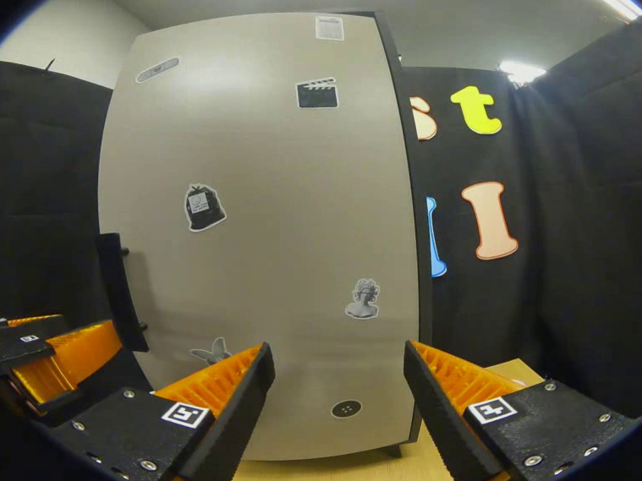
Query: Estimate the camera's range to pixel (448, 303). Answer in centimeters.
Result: About 78.9 centimeters.
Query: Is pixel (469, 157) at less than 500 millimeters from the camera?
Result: No.
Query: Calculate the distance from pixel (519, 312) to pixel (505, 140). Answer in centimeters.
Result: About 74.1 centimeters.
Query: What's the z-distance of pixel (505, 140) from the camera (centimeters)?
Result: About 81.0 centimeters.
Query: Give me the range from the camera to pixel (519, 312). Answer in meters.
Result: About 0.721 meters.
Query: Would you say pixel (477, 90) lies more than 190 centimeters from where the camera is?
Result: No.
